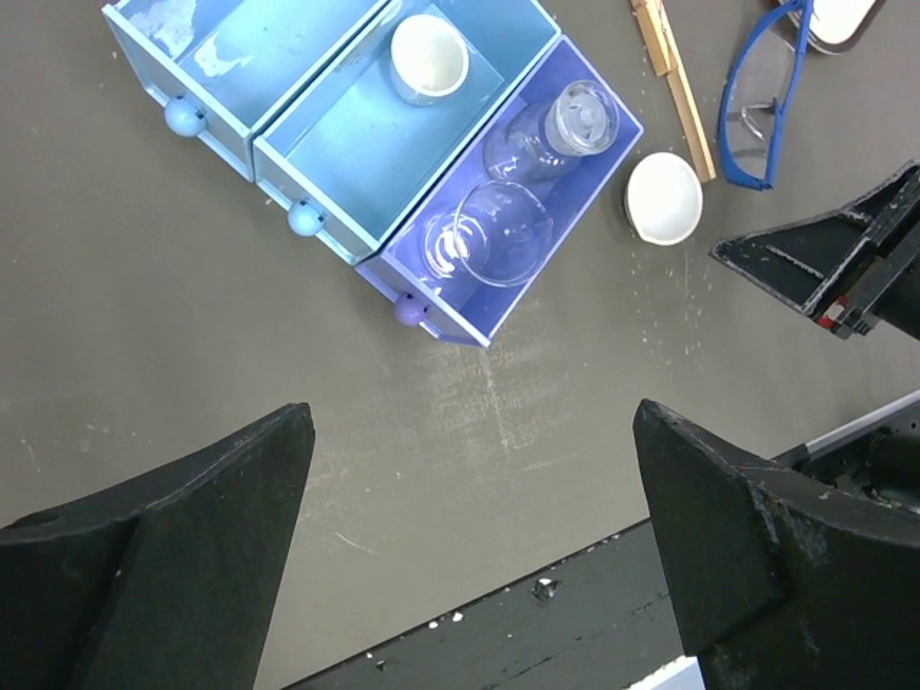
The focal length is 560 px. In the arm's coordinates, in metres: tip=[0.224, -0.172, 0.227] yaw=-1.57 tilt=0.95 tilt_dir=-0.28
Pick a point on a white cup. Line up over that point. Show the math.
White cup: pixel (429, 51)
Going straight down, the gripper lands at: (348, 386)
Gap right in the image ≈ 0.036 m
Gap up in the image ≈ 0.193 m
Image right, in the arm's axes = (cos(yaw), sin(yaw)) = (cos(-1.57), sin(-1.57)) = (0.001, -1.000)
Image up, in the arm's axes = (-sin(yaw), cos(yaw)) = (1.000, 0.001)
Move = gap right · image right + gap up · image up = 0.036 · (0.001, -1.000) + 0.193 · (1.000, 0.001) = (0.193, -0.036) m
Goal = tip + move = (0.224, -0.172) + (0.193, -0.036) = (0.417, -0.208) m
Distance to move = √(0.193² + (-0.036)²) = 0.196 m
Lined up to begin with (within 0.02 m)? 0.196 ≥ 0.02, so no
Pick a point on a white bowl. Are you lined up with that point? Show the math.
White bowl: pixel (663, 190)
Going straight down, the gripper lands at: (348, 386)
Gap right in the image ≈ 0.221 m
Gap up in the image ≈ 0.140 m
Image right, in the arm's axes = (cos(yaw), sin(yaw)) = (cos(-1.57), sin(-1.57)) = (0.001, -1.000)
Image up, in the arm's axes = (-sin(yaw), cos(yaw)) = (1.000, 0.001)
Move = gap right · image right + gap up · image up = 0.221 · (0.001, -1.000) + 0.140 · (1.000, 0.001) = (0.140, -0.221) m
Goal = tip + move = (0.224, -0.172) + (0.140, -0.221) = (0.364, -0.393) m
Distance to move = √(0.140² + (-0.221)²) = 0.262 m
Lined up (within 0.02 m)? 0.262 ≥ 0.02, so no
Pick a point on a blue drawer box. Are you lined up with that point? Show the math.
Blue drawer box: pixel (224, 63)
Going straight down, the gripper lands at: (348, 386)
Gap right in the image ≈ -0.073 m
Gap up in the image ≈ 0.184 m
Image right, in the arm's axes = (cos(yaw), sin(yaw)) = (cos(-1.57), sin(-1.57)) = (0.001, -1.000)
Image up, in the arm's axes = (-sin(yaw), cos(yaw)) = (1.000, 0.001)
Move = gap right · image right + gap up · image up = -0.073 · (0.001, -1.000) + 0.184 · (1.000, 0.001) = (0.184, 0.073) m
Goal = tip + move = (0.224, -0.172) + (0.184, 0.073) = (0.408, -0.099) m
Distance to move = √(0.184² + 0.073²) = 0.198 m
Lined up (within 0.02 m)? 0.198 ≥ 0.02, so no
